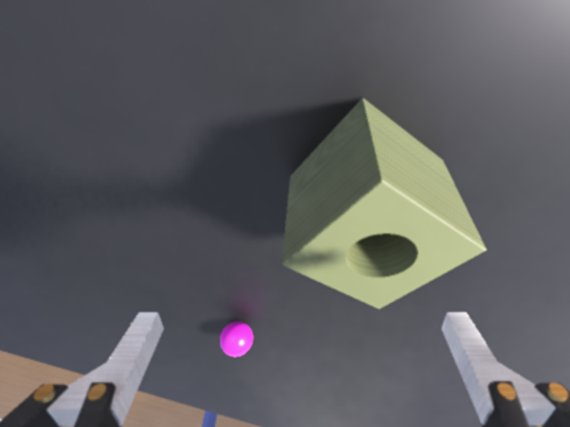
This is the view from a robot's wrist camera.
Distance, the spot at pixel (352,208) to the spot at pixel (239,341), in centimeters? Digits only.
25.6
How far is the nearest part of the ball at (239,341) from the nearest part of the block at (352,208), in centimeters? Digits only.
18.7
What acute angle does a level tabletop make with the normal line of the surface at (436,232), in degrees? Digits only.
90
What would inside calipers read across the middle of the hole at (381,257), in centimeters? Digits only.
3.4
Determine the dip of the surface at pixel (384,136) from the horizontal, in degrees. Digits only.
90
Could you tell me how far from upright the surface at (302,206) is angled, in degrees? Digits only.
0
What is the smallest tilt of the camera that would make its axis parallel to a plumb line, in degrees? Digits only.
45
